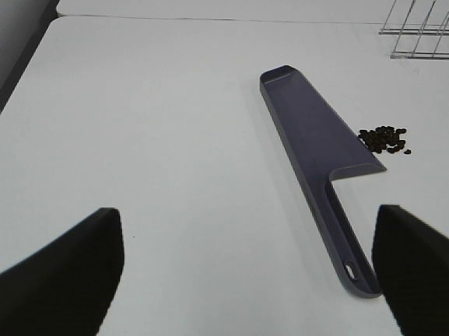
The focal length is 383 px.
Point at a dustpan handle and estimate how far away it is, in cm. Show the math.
Location: (346, 255)
Edge pixels: (317, 194), (367, 298)
Span in the image = sqrt((367 - 317)^2 + (298 - 194)^2) = 115 px
Real span: about 11.5 cm
Distance from the camera = focal length * real span / span in the image = 383 * 11.5 / 115 = 38.3 cm
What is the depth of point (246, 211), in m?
0.41
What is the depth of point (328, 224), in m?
0.40
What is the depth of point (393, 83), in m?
0.57
